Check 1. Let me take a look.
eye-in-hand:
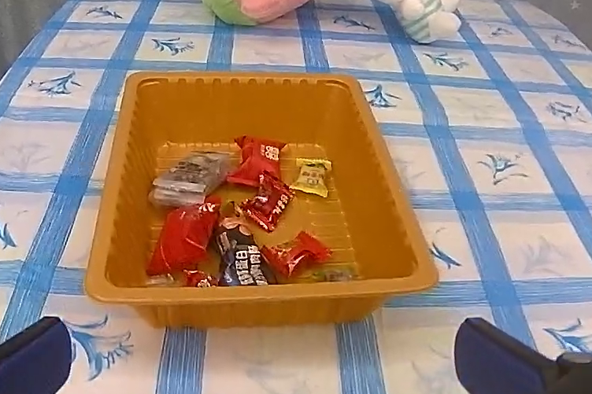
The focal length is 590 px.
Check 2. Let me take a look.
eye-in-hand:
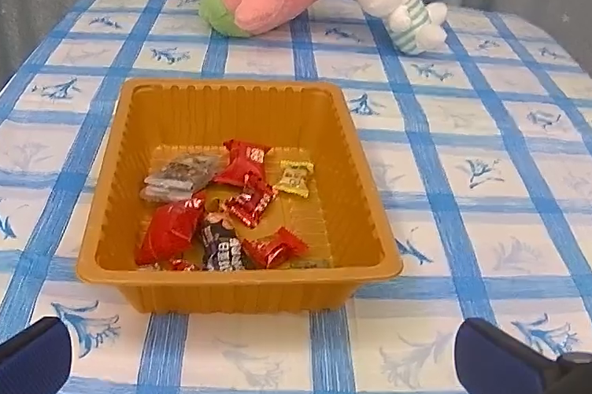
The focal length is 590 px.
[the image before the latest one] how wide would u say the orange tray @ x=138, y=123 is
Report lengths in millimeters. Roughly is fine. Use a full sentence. The width across the orange tray @ x=138, y=123 works out to 216 mm.
